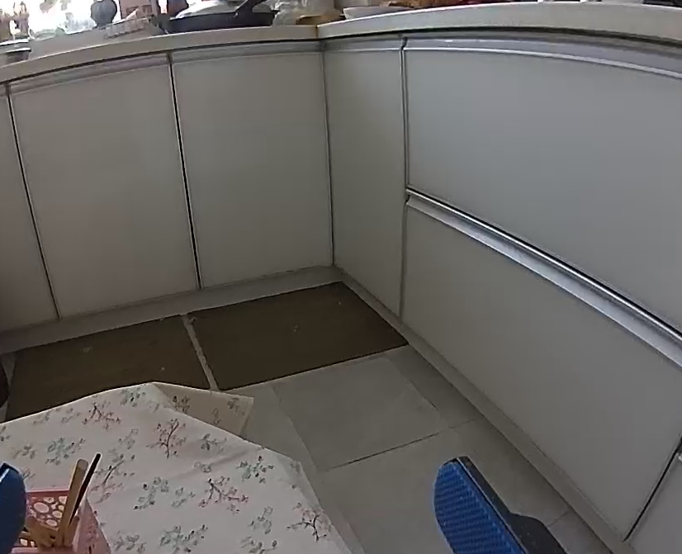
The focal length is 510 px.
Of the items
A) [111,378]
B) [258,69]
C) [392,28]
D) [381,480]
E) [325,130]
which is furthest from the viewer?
[325,130]

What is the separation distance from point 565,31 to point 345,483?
2.675 ft

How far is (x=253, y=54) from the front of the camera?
1.209 metres

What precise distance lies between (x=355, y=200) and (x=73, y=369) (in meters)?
0.856

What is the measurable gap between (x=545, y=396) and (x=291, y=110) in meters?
0.941

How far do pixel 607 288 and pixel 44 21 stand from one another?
1.814m

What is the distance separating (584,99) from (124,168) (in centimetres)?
103.4

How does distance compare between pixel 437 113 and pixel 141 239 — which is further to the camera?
pixel 141 239

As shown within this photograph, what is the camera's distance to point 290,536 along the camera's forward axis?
0.466 meters

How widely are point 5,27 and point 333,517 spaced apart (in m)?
1.791

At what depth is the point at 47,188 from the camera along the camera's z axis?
109.8 cm

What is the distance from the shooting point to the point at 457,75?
83.9cm

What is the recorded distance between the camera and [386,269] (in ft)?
4.103

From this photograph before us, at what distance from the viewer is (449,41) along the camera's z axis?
82.9 centimetres

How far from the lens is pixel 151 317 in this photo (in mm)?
1373

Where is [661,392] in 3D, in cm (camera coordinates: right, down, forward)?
(43.4, 13.4, 56.5)

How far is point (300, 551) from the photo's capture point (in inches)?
17.66

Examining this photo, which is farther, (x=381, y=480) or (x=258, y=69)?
(x=258, y=69)

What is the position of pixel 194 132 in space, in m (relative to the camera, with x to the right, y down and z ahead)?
(-0.357, -0.373, 1.219)

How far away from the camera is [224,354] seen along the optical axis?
1.248 meters

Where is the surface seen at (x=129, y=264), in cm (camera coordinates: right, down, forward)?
(-55.8, -3.9, 127.2)

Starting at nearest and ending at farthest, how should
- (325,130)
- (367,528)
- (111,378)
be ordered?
(367,528) < (111,378) < (325,130)

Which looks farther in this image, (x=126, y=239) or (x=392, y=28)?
(x=126, y=239)
